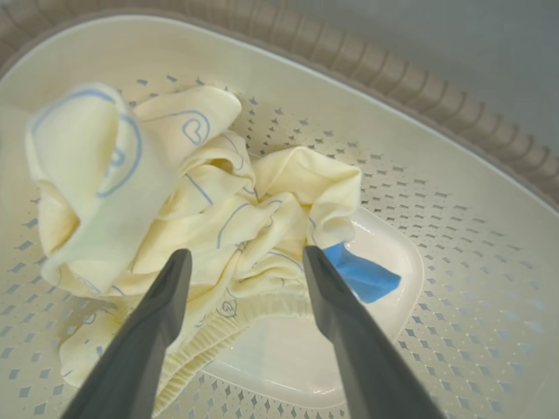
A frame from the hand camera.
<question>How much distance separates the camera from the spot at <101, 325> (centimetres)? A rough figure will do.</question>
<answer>18</answer>
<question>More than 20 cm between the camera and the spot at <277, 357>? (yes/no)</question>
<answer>Yes</answer>
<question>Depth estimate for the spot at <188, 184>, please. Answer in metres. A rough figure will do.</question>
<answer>0.14</answer>
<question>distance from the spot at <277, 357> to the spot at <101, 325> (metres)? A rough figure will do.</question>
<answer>0.15</answer>
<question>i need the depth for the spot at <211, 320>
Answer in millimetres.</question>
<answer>216</answer>
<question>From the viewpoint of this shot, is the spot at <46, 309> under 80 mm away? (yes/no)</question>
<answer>No</answer>
